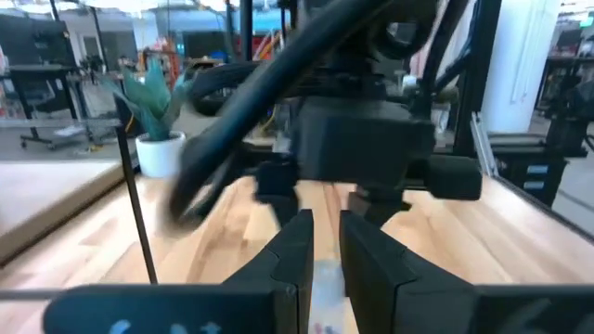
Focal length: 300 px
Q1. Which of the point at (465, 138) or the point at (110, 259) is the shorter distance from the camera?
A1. the point at (110, 259)

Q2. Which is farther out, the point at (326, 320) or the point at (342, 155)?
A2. the point at (326, 320)

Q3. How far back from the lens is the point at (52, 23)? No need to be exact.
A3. 3374 mm

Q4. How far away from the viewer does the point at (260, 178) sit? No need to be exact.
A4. 186 mm

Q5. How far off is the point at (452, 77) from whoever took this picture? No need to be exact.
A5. 637 mm

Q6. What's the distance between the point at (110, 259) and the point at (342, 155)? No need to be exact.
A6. 354 mm

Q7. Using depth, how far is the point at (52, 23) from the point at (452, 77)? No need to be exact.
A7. 4406 mm

